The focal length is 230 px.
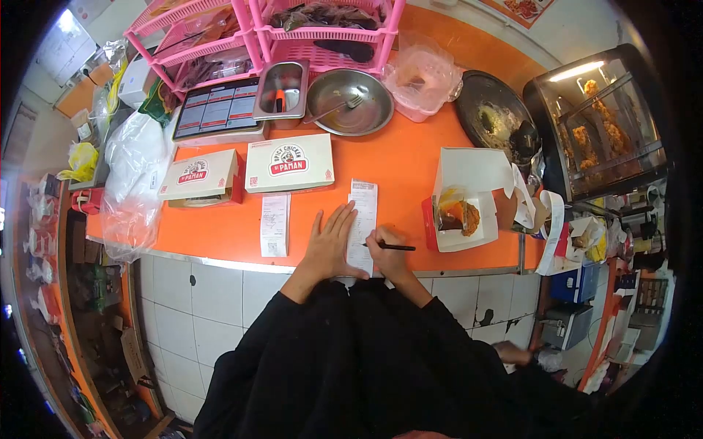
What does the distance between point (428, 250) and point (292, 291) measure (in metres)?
0.311

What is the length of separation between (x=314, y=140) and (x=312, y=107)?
0.129 metres

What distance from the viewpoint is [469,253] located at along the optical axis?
0.489 metres

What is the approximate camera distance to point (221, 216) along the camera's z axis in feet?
1.511

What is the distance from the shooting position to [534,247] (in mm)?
493

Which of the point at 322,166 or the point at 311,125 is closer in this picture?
the point at 322,166

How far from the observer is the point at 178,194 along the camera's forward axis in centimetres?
36.2

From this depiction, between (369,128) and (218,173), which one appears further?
(369,128)

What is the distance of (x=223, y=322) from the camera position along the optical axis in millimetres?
1221

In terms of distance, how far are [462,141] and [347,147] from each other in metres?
0.327

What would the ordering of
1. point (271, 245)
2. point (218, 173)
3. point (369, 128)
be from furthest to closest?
point (369, 128) → point (271, 245) → point (218, 173)

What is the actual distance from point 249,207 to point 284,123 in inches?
8.46

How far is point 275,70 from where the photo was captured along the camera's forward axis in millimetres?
439

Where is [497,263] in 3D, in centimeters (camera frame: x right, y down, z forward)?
(42.4, 12.0, 48.3)

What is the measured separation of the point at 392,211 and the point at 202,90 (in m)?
0.593

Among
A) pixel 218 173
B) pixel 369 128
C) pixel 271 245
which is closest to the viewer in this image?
pixel 218 173

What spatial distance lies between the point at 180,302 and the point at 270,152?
144.8 centimetres

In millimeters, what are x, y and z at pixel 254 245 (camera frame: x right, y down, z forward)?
(-182, 58, 461)

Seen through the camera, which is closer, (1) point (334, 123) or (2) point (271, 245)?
(2) point (271, 245)

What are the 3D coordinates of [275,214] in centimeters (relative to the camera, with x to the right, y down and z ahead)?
(-13.4, -0.9, 46.8)

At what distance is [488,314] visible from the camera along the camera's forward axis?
130.6cm

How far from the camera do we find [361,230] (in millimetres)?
478

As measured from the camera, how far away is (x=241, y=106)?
452 millimetres
